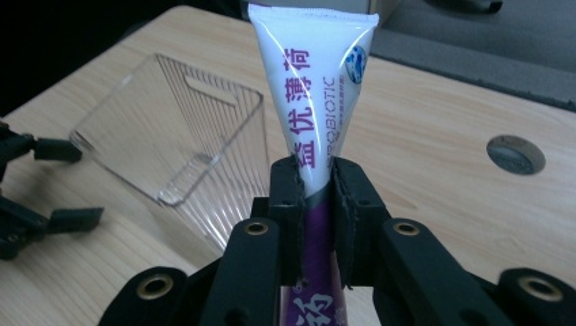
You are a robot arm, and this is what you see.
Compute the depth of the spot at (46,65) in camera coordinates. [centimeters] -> about 126.5 centimeters
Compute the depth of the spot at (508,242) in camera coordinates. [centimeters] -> about 23.9 centimeters
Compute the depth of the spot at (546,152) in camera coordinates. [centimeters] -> about 28.6 centimeters
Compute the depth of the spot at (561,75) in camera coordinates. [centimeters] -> about 118.5 centimeters
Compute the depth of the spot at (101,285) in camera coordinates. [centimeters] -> about 24.3 centimeters
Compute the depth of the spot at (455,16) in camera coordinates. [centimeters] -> about 148.8 centimeters
